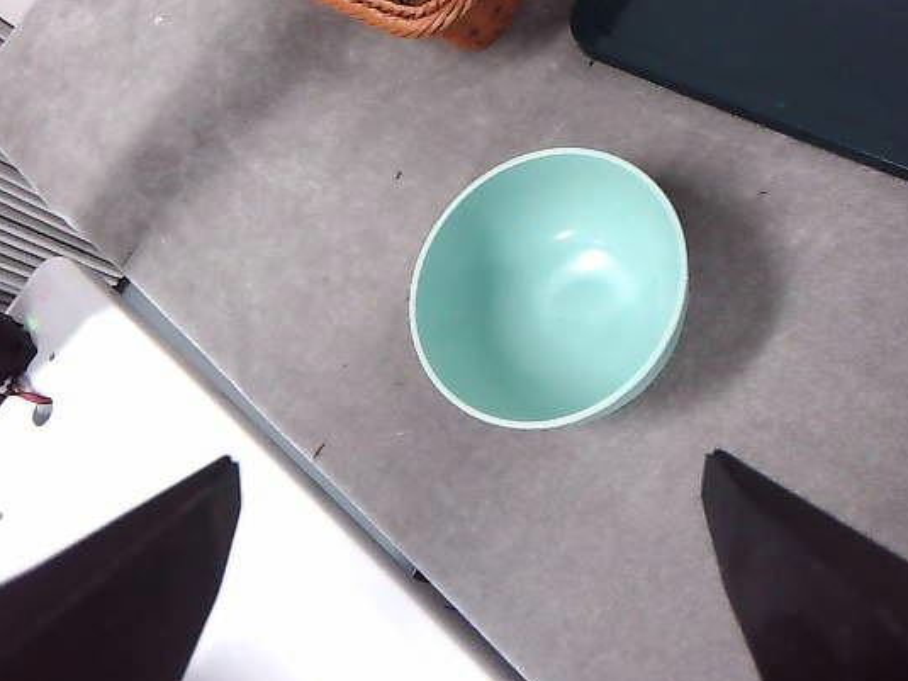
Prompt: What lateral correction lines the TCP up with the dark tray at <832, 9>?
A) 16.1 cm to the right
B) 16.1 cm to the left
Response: A) 16.1 cm to the right

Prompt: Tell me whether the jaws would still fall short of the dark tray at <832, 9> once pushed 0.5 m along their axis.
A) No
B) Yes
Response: A) No

